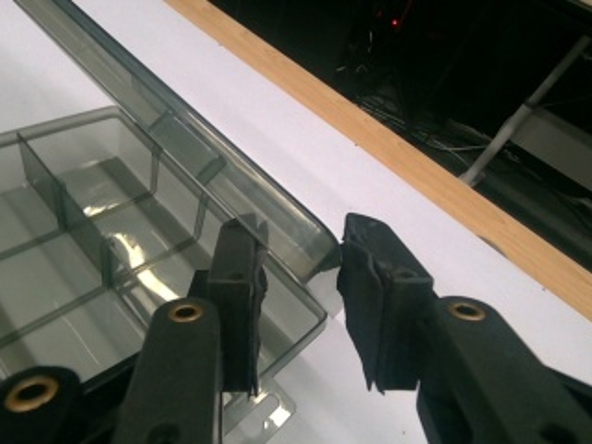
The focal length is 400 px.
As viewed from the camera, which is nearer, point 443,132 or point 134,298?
point 134,298

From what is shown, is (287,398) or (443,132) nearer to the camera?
(287,398)

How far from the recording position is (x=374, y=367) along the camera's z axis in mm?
81

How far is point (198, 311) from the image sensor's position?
6.8 cm

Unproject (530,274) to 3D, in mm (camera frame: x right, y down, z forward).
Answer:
(208, 47, 375)

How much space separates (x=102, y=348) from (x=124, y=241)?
0.227ft

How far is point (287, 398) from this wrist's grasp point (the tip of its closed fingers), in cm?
9.7

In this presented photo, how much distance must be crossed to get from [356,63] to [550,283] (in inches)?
61.28

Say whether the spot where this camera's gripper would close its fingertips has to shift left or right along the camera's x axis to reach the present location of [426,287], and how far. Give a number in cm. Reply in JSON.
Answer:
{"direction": "right", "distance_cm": 2.4}

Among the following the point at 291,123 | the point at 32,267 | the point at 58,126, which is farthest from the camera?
the point at 291,123

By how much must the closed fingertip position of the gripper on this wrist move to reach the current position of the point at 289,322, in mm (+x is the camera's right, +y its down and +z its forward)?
(-4, 49, 111)

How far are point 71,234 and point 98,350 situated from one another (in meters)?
0.074

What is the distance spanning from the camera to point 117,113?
10.18 inches

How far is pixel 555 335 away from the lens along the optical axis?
0.305 m

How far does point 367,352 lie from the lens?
0.276 ft

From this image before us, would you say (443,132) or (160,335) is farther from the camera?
(443,132)

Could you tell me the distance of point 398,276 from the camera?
0.077m

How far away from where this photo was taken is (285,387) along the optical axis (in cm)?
21.3

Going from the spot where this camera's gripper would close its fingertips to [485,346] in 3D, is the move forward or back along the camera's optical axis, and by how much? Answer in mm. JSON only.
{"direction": "back", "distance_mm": 51}

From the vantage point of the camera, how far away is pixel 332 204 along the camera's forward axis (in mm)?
324

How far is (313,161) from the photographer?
13.92 inches

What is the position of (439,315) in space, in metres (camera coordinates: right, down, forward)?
(0.024, 0.016, 0.070)

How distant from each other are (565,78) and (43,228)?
1593 millimetres

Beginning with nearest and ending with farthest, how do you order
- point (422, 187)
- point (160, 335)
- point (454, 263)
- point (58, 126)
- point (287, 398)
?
point (160, 335) < point (287, 398) < point (58, 126) < point (454, 263) < point (422, 187)

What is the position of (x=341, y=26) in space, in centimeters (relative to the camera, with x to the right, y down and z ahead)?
(15.8, -69.2, 143.5)

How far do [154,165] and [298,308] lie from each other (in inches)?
5.39

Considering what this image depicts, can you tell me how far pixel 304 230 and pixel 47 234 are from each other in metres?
0.197
